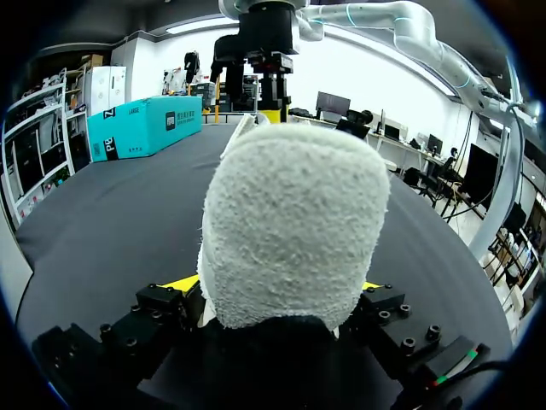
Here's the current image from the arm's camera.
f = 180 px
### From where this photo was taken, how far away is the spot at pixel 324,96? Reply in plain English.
In camera coordinates, the spot at pixel 324,96 has a depth of 255.3 centimeters.

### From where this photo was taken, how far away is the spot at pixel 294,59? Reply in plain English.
In camera coordinates, the spot at pixel 294,59 has a depth of 227.5 centimeters.

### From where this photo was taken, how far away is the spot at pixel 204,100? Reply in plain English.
In camera coordinates, the spot at pixel 204,100 has a depth of 233.7 centimeters.

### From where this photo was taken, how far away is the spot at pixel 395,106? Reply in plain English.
In camera coordinates, the spot at pixel 395,106 has a depth of 255.2 centimeters.

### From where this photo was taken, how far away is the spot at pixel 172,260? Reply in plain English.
In camera coordinates, the spot at pixel 172,260 has a depth of 13.7 centimeters.

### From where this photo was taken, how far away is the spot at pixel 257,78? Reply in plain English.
In camera coordinates, the spot at pixel 257,78 has a depth of 222.9 centimeters.

